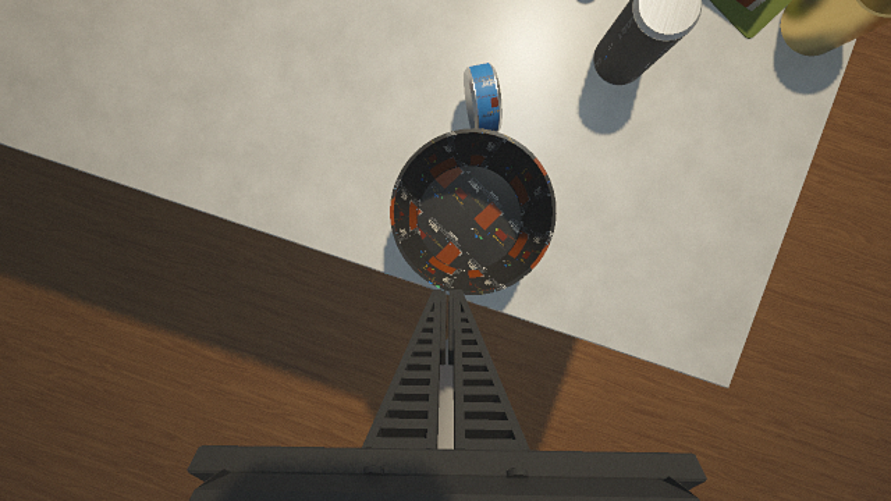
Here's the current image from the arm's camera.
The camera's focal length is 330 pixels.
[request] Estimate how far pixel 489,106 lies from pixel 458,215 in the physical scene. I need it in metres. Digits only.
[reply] 0.149
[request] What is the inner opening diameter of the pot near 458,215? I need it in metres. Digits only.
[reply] 0.186
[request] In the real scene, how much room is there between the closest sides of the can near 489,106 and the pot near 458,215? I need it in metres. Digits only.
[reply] 0.012
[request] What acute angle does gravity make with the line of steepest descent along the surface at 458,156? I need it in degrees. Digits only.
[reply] 17
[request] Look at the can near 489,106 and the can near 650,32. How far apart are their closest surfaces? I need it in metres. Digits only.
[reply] 0.151
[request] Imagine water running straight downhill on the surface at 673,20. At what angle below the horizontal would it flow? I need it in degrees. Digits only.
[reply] 0
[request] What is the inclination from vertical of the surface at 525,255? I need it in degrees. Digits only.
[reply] 11
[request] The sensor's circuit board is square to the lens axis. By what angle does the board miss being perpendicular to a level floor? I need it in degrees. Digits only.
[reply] 88
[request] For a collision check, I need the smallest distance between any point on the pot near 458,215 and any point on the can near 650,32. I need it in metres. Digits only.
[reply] 0.172
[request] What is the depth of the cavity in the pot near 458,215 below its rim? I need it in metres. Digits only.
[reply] 0.087
